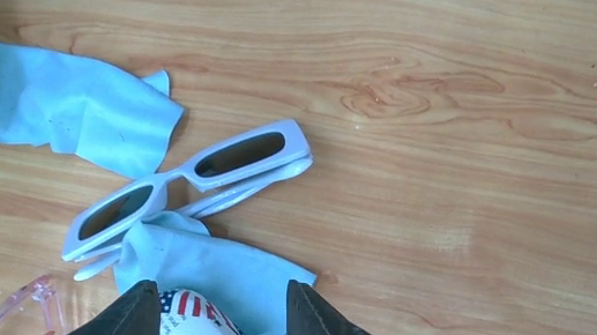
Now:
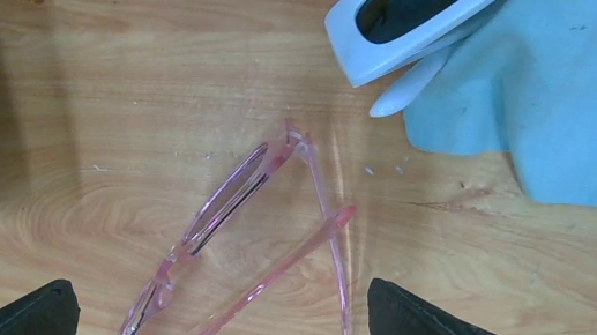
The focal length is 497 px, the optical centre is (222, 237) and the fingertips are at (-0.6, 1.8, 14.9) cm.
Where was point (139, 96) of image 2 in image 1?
out of view
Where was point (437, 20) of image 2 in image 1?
[102, 233]
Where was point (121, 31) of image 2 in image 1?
out of view
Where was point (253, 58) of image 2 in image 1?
[34, 235]
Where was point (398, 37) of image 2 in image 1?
[85, 239]
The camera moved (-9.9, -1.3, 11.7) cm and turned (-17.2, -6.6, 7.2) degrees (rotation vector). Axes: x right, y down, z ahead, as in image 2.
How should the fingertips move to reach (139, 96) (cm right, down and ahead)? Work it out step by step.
In image 1: out of view, so can't triangulate
Depth ≈ 20.9 cm
Right of the camera = (x - centre x) × depth / focal length = (139 - 222) × 20.9 / 497 = -3.5 cm
Down from the camera = (y - centre y) × depth / focal length = (96 - 237) × 20.9 / 497 = -5.9 cm
Offset = (right, down, depth) - fingertips = (-3.5, -5.9, 20.9) - (-0.6, 1.8, 14.9) = (-2.9, -7.7, 6.0) cm
Would the fingertips close on that exact spot? no
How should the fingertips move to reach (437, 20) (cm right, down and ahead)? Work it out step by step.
In image 1: (102, 233)
Lens distortion: small
With the camera's turn undone = (102, 233) rotated by (17.2, 6.6, -7.2) degrees = (148, 93)
Shift in x = 148 - 437 = -289 px
Pixels from centre = 148 - 222 = -74 px
Depth = (focal length × move right - pixels from centre × move ahead) / shift = (497 × (-9.9) - (-74) × 11.7) / (-289) = (-4920.3 - (-865.8)) / (-289) = -4054.5 / (-289) = 14.0 cm
Right of the camera = (x - centre x) × depth / focal length = (437 - 222) × 14.0 / 497 = 6.1 cm
Down from the camera = (y - centre y) × depth / focal length = (20 - 237) × 14.0 / 497 = -6.1 cm
Offset = (right, down, depth) - fingertips = (6.1, -6.1, 14.0) - (-0.6, 1.8, 14.9) = (6.7, -7.9, -0.9) cm
Would the fingertips close on that exact spot? no
